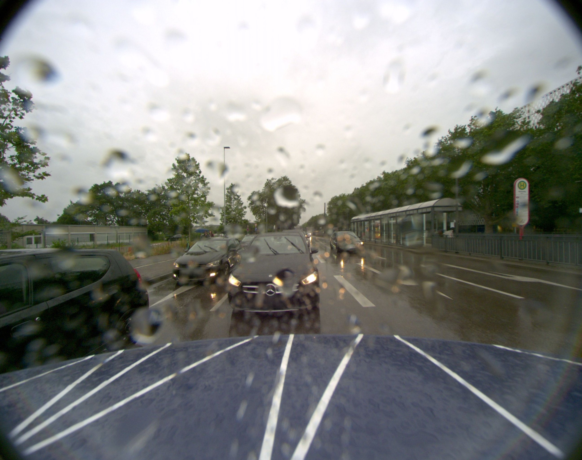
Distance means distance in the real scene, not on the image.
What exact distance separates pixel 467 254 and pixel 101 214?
240ft

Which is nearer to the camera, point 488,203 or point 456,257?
point 456,257

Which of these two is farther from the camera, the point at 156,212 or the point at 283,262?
the point at 156,212

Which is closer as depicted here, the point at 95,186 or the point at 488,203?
the point at 488,203

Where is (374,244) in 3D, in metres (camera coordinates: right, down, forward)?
(7.89, 1.17, 19.56)

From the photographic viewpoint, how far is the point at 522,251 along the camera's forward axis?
24.3 ft

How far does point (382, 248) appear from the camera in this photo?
1595 centimetres

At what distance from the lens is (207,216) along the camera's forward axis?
20385 mm

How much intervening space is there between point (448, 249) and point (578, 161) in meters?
20.0

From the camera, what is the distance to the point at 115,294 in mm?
2721

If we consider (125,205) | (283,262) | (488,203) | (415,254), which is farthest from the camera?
(125,205)

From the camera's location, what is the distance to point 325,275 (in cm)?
759

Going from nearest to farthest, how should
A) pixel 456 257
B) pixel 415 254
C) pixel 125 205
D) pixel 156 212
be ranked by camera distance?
pixel 456 257 → pixel 415 254 → pixel 156 212 → pixel 125 205

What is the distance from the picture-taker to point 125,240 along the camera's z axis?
48.3 m

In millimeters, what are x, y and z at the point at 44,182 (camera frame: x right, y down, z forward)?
(-9460, -1905, 7814)

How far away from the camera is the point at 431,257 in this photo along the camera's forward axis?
1081 centimetres

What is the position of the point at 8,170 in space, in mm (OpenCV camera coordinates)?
(-10383, -2267, 7488)

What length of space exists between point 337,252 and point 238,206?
2064 centimetres

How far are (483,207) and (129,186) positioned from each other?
8647 centimetres

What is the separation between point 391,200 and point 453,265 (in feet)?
147

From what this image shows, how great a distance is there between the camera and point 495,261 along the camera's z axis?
847cm

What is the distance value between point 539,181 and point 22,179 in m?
47.4

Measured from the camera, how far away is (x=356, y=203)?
6737 cm
